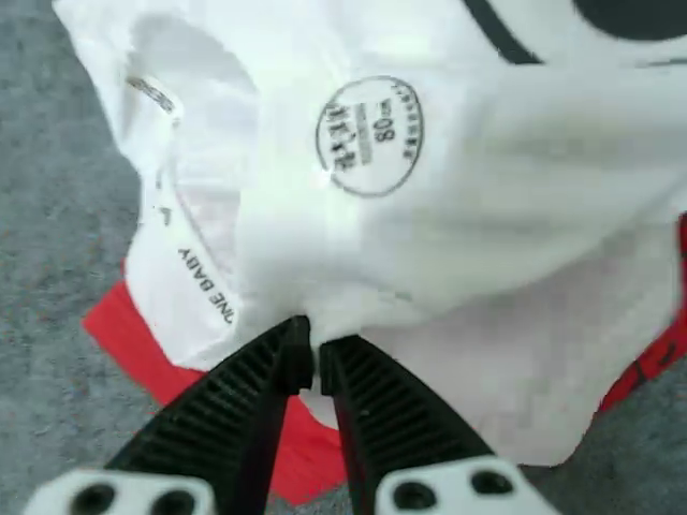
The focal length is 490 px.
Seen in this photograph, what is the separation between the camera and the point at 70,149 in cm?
18.5

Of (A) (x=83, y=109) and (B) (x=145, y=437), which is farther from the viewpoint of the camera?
(A) (x=83, y=109)

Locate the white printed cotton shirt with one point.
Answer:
(462, 247)

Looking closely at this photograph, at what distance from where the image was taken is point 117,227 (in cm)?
18.5

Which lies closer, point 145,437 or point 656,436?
point 145,437

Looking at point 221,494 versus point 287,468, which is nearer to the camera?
point 221,494

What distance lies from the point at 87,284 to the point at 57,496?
0.421ft

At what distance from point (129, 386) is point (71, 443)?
3.0 cm

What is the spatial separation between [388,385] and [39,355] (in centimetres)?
14.9

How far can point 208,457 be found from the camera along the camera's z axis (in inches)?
3.27

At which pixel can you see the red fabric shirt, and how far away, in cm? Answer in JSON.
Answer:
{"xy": [130, 338], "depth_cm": 18.4}

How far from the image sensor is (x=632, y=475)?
0.19m

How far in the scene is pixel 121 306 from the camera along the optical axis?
184 millimetres

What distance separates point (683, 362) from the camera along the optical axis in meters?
0.19

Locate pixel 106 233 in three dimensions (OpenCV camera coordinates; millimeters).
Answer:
(-85, -7, 185)

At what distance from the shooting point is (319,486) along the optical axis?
0.605 feet

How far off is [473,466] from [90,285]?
15.8 centimetres

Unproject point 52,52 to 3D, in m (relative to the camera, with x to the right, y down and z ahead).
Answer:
(-0.105, -0.075, 0.184)

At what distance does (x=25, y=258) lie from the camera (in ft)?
0.61
